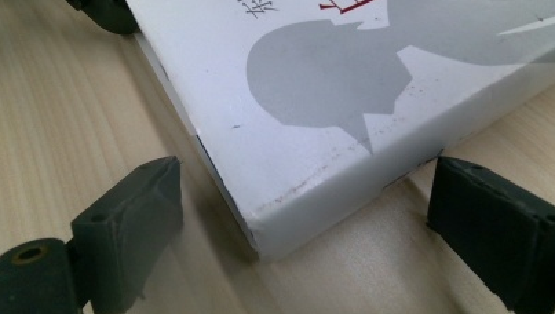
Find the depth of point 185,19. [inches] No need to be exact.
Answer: 3 inches.
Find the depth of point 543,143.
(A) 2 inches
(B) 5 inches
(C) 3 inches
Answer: (B)
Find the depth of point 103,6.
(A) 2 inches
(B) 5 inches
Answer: (B)
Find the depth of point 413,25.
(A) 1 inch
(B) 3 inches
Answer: (B)
